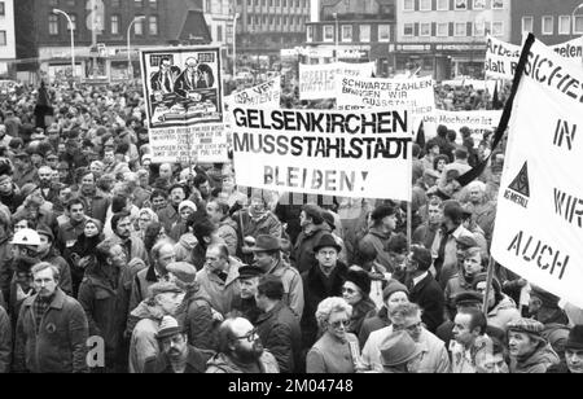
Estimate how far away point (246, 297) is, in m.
8.297
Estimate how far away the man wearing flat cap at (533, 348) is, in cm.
703.9
